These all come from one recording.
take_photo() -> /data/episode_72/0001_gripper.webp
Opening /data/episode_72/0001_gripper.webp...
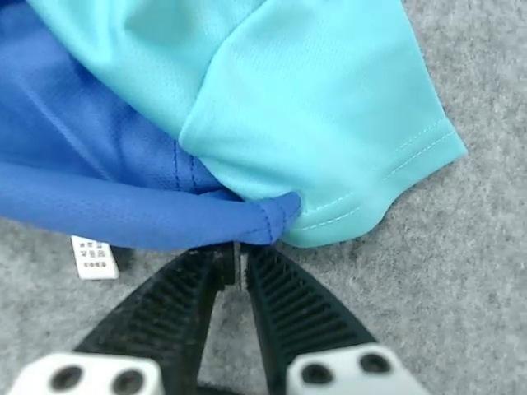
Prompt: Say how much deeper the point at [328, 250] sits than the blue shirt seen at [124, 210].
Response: Approximately 5.0 centimetres.

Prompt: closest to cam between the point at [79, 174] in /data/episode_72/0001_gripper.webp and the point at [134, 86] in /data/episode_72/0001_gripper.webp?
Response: The point at [134, 86] in /data/episode_72/0001_gripper.webp.

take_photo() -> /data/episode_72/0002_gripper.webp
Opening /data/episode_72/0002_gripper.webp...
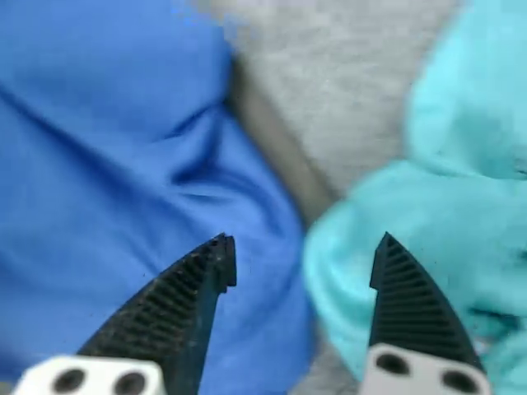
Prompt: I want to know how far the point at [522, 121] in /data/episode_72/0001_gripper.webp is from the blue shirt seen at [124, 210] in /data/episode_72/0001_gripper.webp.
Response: Approximately 17.4 centimetres.

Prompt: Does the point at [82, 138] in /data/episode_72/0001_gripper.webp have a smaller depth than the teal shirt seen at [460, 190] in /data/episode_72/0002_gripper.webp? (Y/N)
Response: Y.

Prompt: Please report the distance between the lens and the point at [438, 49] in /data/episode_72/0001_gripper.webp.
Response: Approximately 16.3 centimetres.

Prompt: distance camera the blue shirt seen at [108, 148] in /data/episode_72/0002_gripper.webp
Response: Approximately 17.9 centimetres.

